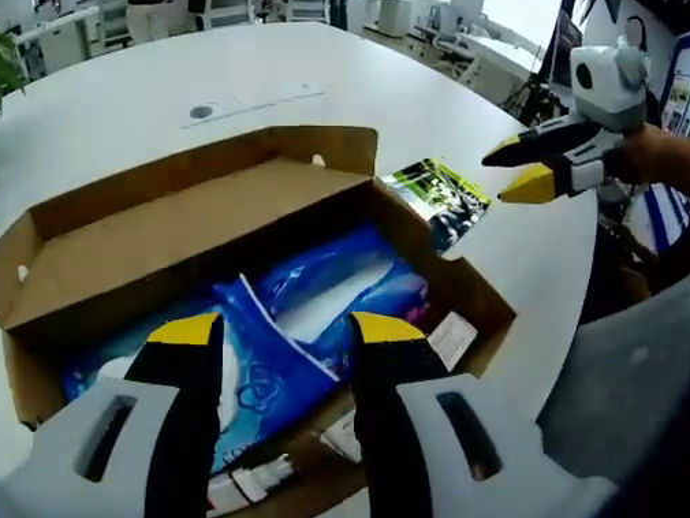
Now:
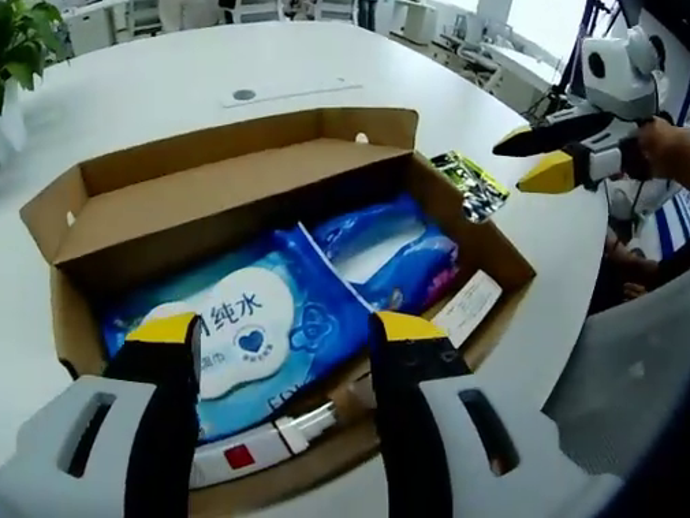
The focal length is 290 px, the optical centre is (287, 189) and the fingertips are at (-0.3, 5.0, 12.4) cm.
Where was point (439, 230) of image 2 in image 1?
[406, 265]
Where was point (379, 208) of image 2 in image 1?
[333, 249]
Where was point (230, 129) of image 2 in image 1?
[182, 157]
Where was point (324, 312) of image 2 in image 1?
[271, 371]
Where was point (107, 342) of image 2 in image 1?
[68, 394]
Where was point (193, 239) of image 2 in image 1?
[140, 292]
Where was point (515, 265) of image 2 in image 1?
[493, 306]
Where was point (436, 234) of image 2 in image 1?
[401, 272]
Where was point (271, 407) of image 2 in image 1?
[224, 462]
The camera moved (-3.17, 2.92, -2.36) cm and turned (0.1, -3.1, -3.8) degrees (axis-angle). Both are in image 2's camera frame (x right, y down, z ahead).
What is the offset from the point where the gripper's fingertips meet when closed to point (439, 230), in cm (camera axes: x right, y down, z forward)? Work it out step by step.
In image 1: (406, 265)
Lens distortion: noticeable, but triangulation still works here
Corrected for the turn = (406, 265) rotated by (-0.1, 3.1, 3.8) degrees = (419, 276)
Disparity in y = 276 - 230 = 46 px
Pixels from centre = 276 - 189 = 87 px
Depth = (focal length · move down - pixels from centre · move ahead) / disparity = (290 · 2.92 - 87 · (-2.36)) / 46 = (846.8 - (-205.32)) / 46 = 1052.12 / 46 = 22.9 cm
Right of the camera ≈ 13.4 cm
Down from the camera ≈ 3.6 cm
From the fingertips = (right, down, depth) - fingertips = (13.4, 3.6, 22.9) - (-0.3, 5.0, 12.4) = (13.7, -1.4, 10.5) cm
If I closed now, would that point be between the fingertips? no
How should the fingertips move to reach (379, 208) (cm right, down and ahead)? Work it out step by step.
In image 1: (333, 249)
Lens distortion: small
Corrected for the turn = (333, 249) rotated by (-0.1, 3.1, 3.8) degrees = (345, 254)
Disparity in y = 254 - 208 = 46 px
Pixels from centre = 254 - 189 = 65 px
Depth = (focal length · move down - pixels from centre · move ahead) / disparity = (290 · 2.92 - 65 · (-2.36)) / 46 = (846.8 - (-153.4)) / 46 = 1000.2 / 46 = 21.7 cm
Right of the camera ≈ 7.1 cm
Down from the camera ≈ 1.5 cm
From the fingertips = (right, down, depth) - fingertips = (7.1, 1.5, 21.7) - (-0.3, 5.0, 12.4) = (7.4, -3.5, 9.3) cm
If I closed now, would that point be between the fingertips? no
